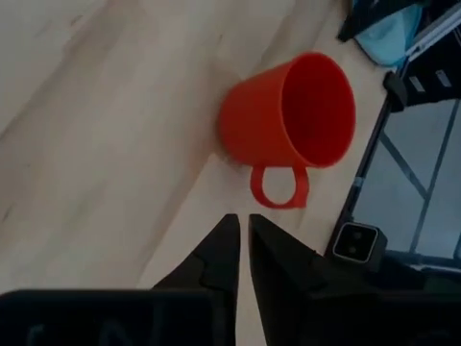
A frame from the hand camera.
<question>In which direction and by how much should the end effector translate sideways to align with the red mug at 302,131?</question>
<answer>67mm to the right</answer>
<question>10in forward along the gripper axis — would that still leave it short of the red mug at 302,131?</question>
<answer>No</answer>
